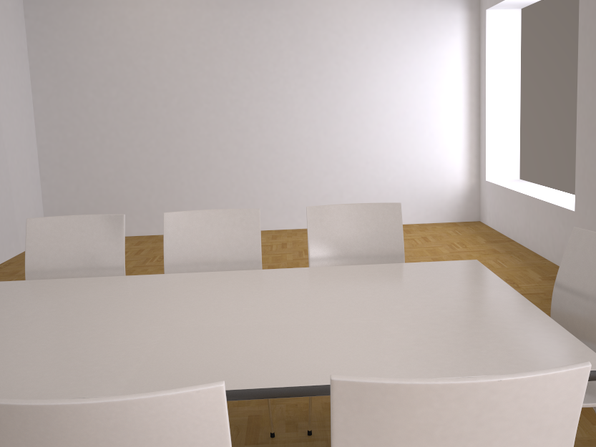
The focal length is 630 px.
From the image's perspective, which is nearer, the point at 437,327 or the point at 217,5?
the point at 437,327

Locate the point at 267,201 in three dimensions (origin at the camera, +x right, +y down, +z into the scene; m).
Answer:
(-0.36, -0.27, 7.56)

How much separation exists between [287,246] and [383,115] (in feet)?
6.60

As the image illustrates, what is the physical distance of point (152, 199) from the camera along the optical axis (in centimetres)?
753

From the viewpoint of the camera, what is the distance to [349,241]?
3142 mm

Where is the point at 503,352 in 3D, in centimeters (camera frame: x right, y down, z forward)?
(56, 35, 173)

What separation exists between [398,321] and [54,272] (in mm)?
1856

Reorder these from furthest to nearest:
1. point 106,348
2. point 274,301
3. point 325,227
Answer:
1. point 325,227
2. point 274,301
3. point 106,348

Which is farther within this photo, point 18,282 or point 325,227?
point 325,227

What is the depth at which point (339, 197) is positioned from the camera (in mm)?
7563

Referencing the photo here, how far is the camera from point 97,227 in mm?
3150

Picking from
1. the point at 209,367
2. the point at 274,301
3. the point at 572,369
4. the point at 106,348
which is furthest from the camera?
the point at 274,301

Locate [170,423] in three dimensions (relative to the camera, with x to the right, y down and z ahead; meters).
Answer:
(-0.22, 0.35, 1.14)

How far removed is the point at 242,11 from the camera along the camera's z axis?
7.17 meters

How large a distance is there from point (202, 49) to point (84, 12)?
137 cm

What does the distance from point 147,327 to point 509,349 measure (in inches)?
44.0

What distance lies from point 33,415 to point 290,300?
49.6 inches

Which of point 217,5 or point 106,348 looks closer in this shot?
point 106,348

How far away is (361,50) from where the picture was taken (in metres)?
7.27

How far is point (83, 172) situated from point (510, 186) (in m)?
4.84

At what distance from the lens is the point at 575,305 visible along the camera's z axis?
7.43 ft

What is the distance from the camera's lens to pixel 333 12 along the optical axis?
7.19 meters

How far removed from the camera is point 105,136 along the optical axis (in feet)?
24.3
